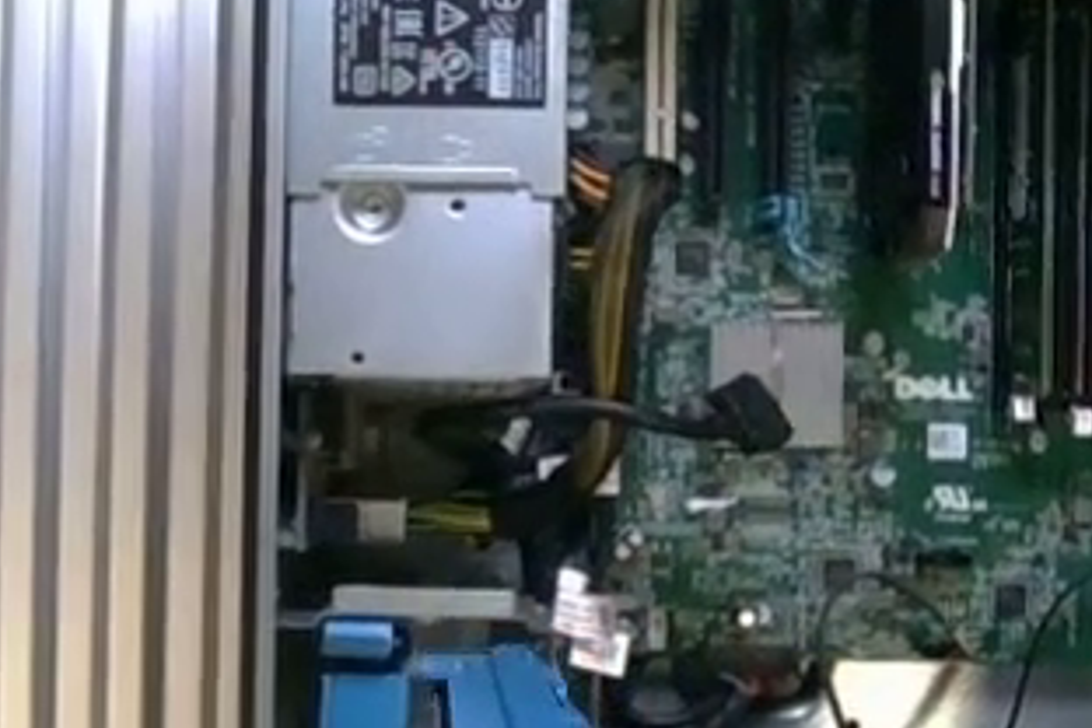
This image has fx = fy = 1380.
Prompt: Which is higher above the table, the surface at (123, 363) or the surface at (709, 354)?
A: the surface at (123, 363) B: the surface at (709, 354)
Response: B

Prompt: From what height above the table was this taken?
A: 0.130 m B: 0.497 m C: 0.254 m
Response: B

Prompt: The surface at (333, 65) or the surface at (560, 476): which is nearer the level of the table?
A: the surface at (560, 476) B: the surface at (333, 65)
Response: A

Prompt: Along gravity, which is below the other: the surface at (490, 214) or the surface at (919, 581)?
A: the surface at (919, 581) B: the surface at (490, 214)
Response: A

